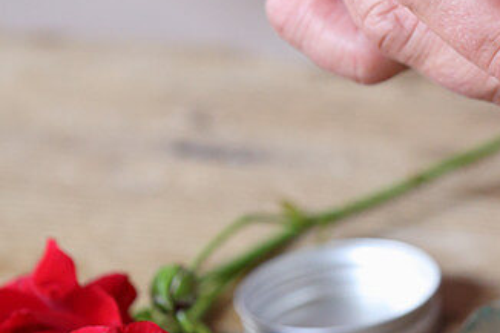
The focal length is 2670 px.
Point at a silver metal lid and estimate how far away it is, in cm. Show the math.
Location: (341, 306)
Endpoints: (241, 319), (439, 290)
Size in the image = √((439 - 241)² + (319 - 290)²) = 200 px
Actual size ≈ 4.6 cm
Depth = focal length × actual size / size in the image = 2670 × 4.6 / 200 = 61.4 cm
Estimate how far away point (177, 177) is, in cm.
68.0
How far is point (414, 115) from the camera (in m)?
0.705
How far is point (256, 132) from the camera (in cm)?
70.2
